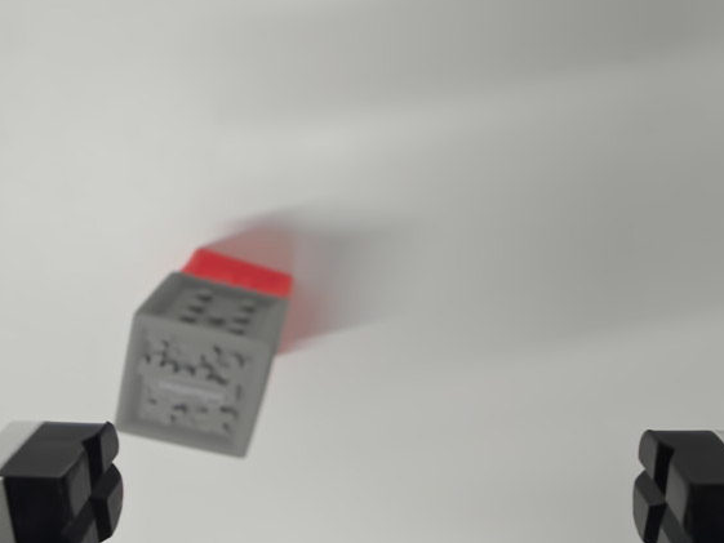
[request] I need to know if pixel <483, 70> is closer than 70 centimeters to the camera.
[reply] yes
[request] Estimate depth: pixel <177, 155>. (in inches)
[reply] 13.7 inches
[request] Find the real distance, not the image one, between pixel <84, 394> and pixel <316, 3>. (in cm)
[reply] 25.6 centimeters
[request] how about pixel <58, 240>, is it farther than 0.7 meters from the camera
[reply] no
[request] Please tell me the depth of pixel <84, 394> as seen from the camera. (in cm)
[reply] 39.2 centimeters
